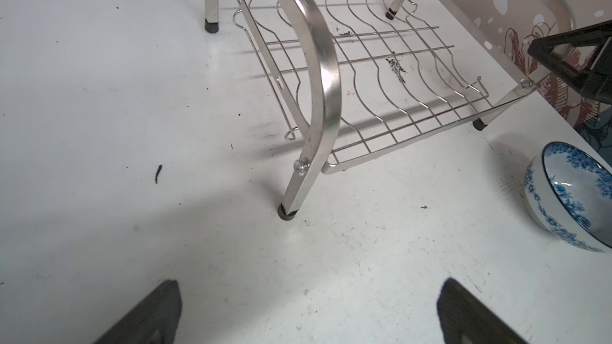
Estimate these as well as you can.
Is the blue-floral bowl at (578, 202) positioned to the right of the end effector?
A: No
B: Yes
B: Yes
Are the parallel jaws to the left of the dish rack at (349, 17)?
A: No
B: Yes
B: Yes
Which is it in the photo: is the blue-floral bowl at (578, 202) up or down from the dish rack at (349, 17)?
A: down
B: up
A: down
